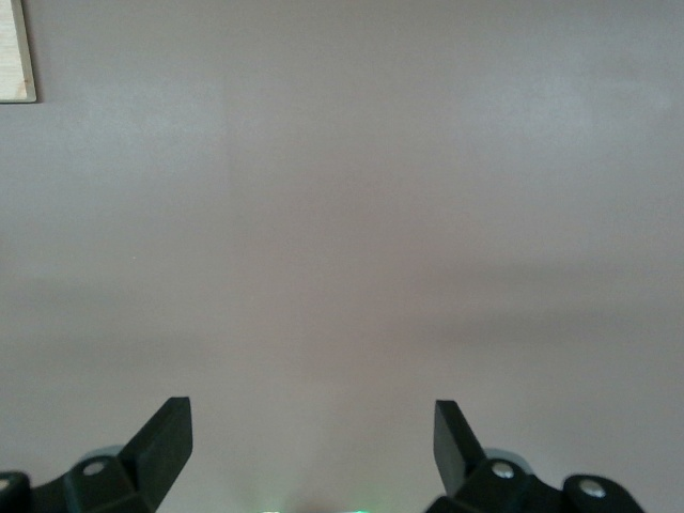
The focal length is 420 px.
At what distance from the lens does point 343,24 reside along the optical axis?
1.661ft

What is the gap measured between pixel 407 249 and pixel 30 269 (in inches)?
20.52

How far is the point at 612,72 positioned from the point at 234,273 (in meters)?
0.56

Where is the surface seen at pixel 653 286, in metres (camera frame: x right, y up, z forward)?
(0.435, -0.041, 0.577)

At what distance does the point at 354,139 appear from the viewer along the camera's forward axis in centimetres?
53.5

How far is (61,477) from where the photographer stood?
4.07 inches

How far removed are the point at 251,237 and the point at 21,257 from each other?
1.046 feet

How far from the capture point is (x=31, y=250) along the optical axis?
0.56m

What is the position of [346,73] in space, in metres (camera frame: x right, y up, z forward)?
(0.003, 0.233, 0.518)

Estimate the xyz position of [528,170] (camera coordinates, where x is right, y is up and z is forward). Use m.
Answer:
(0.243, 0.116, 0.544)

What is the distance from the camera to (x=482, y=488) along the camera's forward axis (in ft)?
0.32

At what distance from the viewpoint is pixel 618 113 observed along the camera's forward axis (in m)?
0.53

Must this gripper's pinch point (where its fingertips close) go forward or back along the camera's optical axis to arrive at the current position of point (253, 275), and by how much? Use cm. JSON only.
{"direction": "forward", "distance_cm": 40.6}

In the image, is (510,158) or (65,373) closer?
(510,158)

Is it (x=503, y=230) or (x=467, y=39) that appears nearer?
(x=467, y=39)

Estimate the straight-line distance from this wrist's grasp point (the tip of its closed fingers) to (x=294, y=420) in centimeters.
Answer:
49.2

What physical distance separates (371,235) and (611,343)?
38.5cm

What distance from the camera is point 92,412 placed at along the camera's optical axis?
61.1cm

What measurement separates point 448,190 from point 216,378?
0.42 meters

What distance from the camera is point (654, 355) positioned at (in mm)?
598

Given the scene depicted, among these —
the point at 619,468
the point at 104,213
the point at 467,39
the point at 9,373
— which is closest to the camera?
the point at 467,39

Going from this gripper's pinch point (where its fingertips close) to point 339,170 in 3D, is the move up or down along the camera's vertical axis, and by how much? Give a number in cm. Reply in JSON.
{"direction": "up", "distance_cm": 17.5}

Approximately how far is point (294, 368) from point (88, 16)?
0.53 metres

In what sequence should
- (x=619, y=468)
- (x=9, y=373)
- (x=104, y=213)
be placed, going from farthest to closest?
(x=619, y=468), (x=9, y=373), (x=104, y=213)

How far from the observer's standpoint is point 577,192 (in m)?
0.55

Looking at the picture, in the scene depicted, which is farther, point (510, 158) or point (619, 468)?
point (619, 468)

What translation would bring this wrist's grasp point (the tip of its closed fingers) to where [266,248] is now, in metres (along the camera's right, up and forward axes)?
(-0.095, 0.073, 0.399)
